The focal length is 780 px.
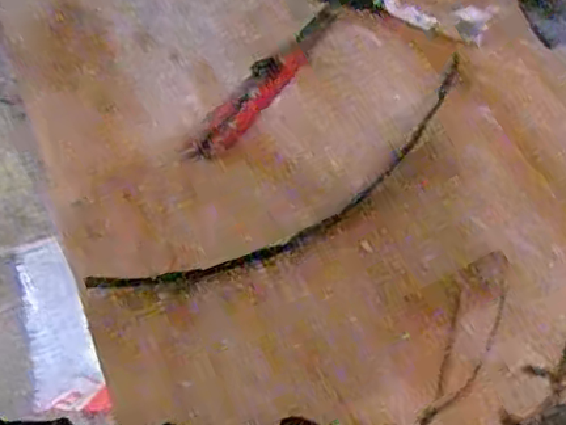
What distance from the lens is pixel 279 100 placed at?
58.3cm

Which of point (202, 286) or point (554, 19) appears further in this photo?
point (554, 19)

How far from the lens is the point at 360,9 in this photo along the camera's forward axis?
24.76 inches

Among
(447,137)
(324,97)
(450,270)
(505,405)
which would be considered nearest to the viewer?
(505,405)

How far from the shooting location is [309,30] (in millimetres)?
631

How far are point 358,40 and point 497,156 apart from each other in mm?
154

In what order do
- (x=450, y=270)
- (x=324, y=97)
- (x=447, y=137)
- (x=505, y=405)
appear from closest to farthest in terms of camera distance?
1. (x=505, y=405)
2. (x=450, y=270)
3. (x=447, y=137)
4. (x=324, y=97)

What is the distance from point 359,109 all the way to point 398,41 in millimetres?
64

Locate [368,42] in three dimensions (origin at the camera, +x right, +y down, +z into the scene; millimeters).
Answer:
(68, -134, 614)

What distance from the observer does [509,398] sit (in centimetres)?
40.3

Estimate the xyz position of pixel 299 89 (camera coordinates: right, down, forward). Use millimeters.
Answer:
(12, -92, 587)

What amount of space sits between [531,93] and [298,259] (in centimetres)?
23.3

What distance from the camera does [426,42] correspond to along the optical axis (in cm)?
60.4

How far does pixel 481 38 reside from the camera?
60.0cm

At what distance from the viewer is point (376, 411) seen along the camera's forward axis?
0.401 metres

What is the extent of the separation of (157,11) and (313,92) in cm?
17.7

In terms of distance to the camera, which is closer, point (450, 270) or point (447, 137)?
point (450, 270)

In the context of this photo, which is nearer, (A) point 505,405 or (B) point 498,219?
(A) point 505,405

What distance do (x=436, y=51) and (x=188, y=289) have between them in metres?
0.274

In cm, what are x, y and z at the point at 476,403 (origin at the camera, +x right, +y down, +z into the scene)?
(10.1, 9.9, 40.2)

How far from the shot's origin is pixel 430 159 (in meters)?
0.522

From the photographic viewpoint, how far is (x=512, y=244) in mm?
476

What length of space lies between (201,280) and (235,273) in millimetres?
21
